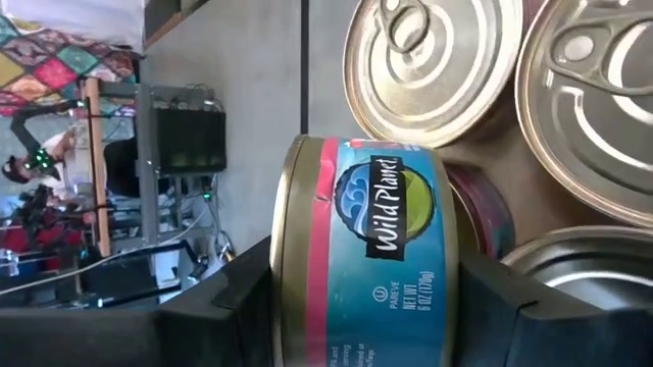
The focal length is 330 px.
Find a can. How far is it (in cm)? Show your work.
Pixel: (363, 254)
Edges: (271, 251), (456, 251)
Apparent span = 456 - 271 = 185 px
Real span ≈ 4.4 cm
Distance from the camera = focal length × real span / apparent span = 330 × 4.4 / 185 = 7.8 cm
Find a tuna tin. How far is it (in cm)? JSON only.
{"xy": [486, 229], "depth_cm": 13.9}
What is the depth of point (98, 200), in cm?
239.4
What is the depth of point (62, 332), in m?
0.034
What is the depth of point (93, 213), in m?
2.437
